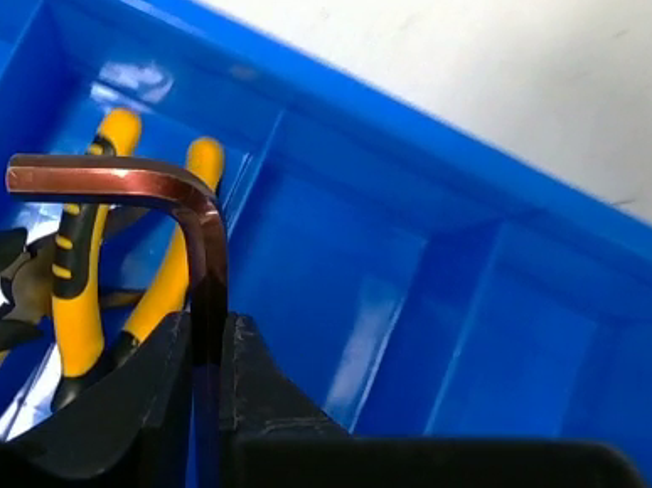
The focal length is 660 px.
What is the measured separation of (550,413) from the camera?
284mm

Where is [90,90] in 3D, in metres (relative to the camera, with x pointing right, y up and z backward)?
(-0.092, 0.061, -0.250)

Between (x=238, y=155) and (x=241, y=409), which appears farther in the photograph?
(x=238, y=155)

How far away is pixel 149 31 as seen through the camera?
189 mm

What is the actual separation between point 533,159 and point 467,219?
0.270ft

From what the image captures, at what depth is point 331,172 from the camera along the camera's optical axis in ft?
0.808

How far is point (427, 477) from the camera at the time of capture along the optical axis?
0.034m

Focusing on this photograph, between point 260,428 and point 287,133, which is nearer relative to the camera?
point 260,428

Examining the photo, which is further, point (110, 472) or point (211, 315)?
point (211, 315)

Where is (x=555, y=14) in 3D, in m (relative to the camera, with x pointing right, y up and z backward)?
(0.102, 0.104, -0.316)

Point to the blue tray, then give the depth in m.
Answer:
(550, 334), 0.287 m

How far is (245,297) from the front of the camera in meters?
0.256

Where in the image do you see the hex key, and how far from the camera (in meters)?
(149, 180), 0.116 meters

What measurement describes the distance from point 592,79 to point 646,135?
0.035 m

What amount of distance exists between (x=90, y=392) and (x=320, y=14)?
0.751 ft

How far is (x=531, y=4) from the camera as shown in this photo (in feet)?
1.029

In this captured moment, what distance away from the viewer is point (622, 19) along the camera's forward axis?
0.326m

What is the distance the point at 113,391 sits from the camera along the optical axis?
93 millimetres

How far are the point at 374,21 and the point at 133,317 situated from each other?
165 mm

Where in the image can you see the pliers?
(81, 285)
